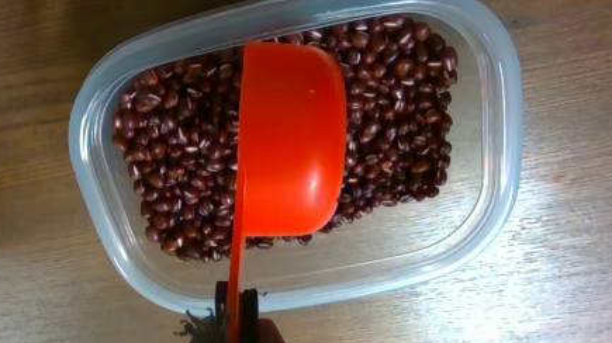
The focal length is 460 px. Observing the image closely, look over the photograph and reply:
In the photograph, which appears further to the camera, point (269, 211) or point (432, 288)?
point (432, 288)

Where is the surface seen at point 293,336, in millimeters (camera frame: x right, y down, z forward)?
(-9, 106, 294)

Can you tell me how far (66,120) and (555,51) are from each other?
0.804 ft

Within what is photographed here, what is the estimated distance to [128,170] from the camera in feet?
0.60

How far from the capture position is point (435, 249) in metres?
0.19

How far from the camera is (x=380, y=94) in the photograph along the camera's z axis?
7.46 inches

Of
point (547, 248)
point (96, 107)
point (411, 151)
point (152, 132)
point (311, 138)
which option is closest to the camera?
point (311, 138)

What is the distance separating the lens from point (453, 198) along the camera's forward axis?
0.26 metres

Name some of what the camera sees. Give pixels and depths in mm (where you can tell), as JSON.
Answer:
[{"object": "orange scoop", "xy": [290, 132], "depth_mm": 113}, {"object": "reddish-brown beans", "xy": [180, 175], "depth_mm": 186}, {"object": "clear tub", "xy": [488, 106]}]

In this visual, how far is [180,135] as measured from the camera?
0.579 ft

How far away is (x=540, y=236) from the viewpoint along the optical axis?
279 mm

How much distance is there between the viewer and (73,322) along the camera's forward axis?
0.903 ft

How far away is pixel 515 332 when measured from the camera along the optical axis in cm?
30.7

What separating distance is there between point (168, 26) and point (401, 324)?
232 mm

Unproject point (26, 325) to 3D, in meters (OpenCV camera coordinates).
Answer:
(-0.181, 0.100, 0.273)

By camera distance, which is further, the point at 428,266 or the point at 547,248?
the point at 547,248

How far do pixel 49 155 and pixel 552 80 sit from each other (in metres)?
0.26

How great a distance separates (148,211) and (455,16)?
138mm
